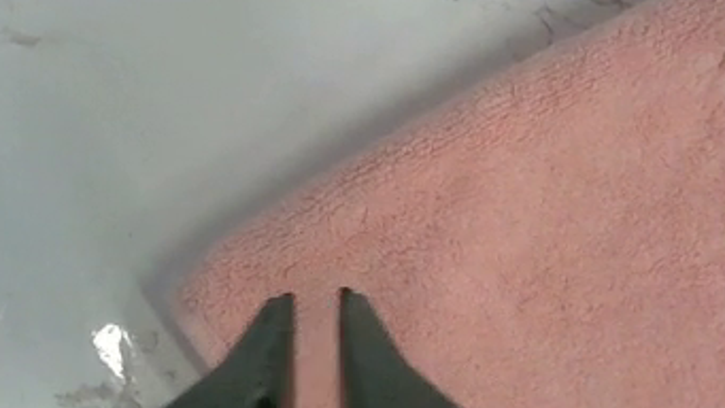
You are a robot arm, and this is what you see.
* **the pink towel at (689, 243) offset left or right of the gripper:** 4.4 inches to the right
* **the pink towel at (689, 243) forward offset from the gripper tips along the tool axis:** 2.8 inches
